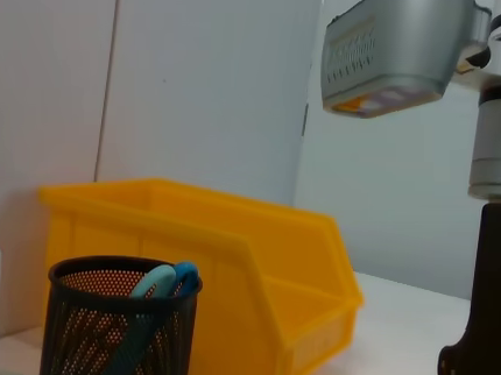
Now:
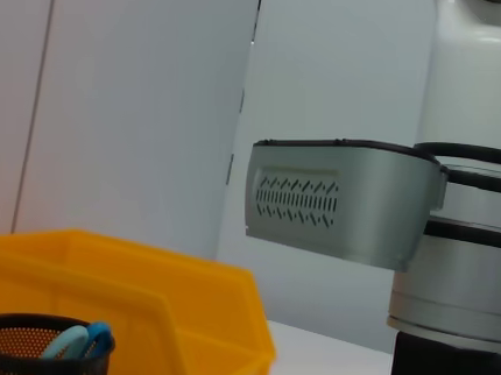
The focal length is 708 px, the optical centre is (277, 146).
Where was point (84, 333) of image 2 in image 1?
[171, 272]
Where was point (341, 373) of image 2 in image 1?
[428, 320]
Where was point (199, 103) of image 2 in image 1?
[273, 50]
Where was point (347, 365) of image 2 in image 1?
[434, 312]
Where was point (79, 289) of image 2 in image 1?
[163, 232]
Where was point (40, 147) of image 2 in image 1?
[118, 95]
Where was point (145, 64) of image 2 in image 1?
[217, 10]
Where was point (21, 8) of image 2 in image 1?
out of view
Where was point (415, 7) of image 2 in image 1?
out of view
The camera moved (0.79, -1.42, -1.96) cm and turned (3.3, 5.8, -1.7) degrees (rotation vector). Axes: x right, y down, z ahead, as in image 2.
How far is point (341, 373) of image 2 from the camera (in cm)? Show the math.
Match in image 1: (428, 320)
Lens distortion: small
Without the rotation = (428, 320) rotated by (-3.3, -5.8, 1.7) degrees = (350, 364)
Shift in x = 350 - 341 = 9 px, too small to triangulate
Depth: about 75.9 cm
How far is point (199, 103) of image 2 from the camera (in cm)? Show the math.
Match in image 1: (273, 50)
Lens distortion: small
Without the rotation = (273, 50) rotated by (-3.3, -5.8, 1.7) degrees = (204, 90)
Shift in y = 90 - 103 = -13 px
Pixels from centre = 90 - 146 = -56 px
Depth = (focal length * move down - pixels from centre * move ahead) / shift = (708 * (-1.42) - (-56) * (-1.96)) / (-13) = (-1005.36 - 109.76) / (-13) = -1115.12 / (-13) = 85.8 cm
